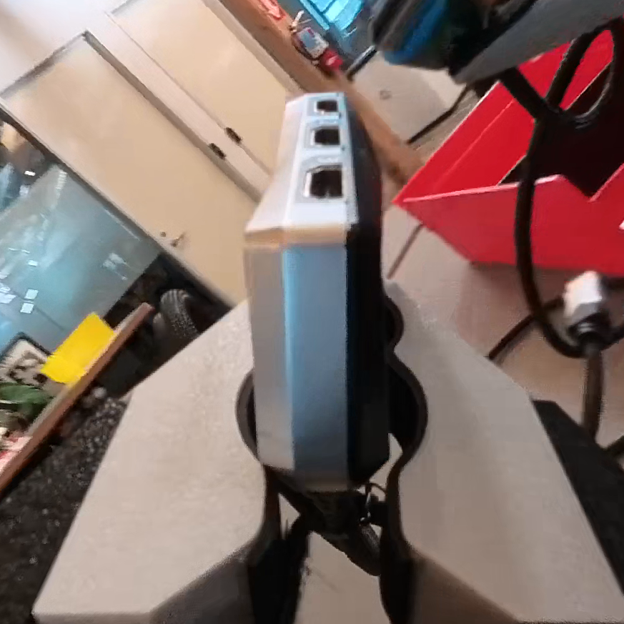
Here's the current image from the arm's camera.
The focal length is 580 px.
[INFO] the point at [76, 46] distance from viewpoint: 4.49 m
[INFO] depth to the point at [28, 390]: 2.29 m
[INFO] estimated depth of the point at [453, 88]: 4.62 m
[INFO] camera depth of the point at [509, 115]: 0.61 m
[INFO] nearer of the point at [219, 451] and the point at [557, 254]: the point at [219, 451]
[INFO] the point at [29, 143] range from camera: 4.13 m
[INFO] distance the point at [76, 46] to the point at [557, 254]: 4.88 m
